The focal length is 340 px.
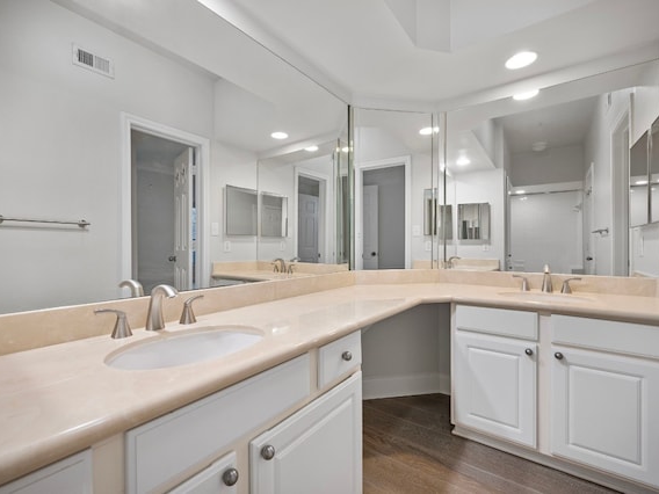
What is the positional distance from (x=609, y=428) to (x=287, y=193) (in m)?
1.94

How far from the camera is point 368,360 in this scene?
8.31ft

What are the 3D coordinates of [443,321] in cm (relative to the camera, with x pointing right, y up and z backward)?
(86, -57, -256)

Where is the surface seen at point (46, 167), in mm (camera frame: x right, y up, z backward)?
(-834, 235, -997)

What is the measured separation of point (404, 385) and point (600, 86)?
2311 millimetres

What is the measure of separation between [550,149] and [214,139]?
2.09m

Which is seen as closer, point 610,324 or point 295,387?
point 295,387

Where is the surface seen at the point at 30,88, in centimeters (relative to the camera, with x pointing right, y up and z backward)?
(-85, 45, -96)

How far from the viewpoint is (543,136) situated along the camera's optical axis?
7.27 feet

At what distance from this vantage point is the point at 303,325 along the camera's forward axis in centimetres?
124

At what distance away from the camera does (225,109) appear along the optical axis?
5.10 feet

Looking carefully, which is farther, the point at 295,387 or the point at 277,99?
the point at 277,99

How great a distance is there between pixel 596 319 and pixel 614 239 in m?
0.72

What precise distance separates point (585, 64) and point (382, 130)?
1.24 m

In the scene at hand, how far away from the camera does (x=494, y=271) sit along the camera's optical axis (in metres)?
2.36

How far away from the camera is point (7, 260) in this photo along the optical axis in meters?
0.94

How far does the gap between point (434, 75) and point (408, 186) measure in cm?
76

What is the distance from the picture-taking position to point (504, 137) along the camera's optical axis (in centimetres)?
234

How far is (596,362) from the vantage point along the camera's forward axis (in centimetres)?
154

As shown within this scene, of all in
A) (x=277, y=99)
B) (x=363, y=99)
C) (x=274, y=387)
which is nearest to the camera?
(x=274, y=387)

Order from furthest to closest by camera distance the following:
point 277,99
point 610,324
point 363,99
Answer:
point 363,99 → point 277,99 → point 610,324

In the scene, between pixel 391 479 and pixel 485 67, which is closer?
pixel 391 479

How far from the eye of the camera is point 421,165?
8.43ft
